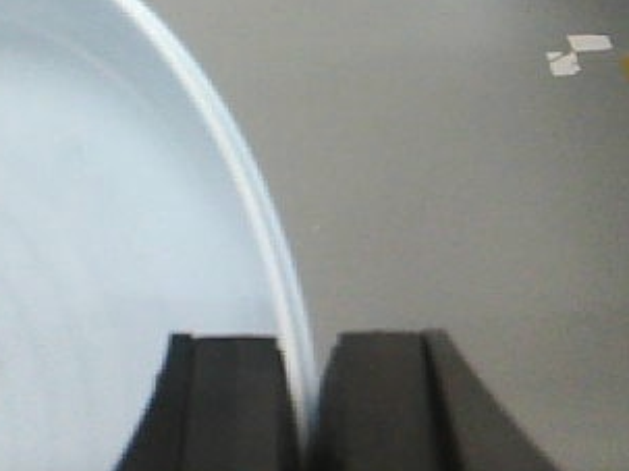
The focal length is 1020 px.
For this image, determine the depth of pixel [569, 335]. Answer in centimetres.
134 centimetres.
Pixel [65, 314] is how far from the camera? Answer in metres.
0.17 metres.
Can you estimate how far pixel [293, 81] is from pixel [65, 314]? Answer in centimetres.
161 centimetres.
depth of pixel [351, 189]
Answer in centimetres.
155 centimetres.
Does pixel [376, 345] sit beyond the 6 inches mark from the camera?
No.
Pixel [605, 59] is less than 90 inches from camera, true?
Yes.
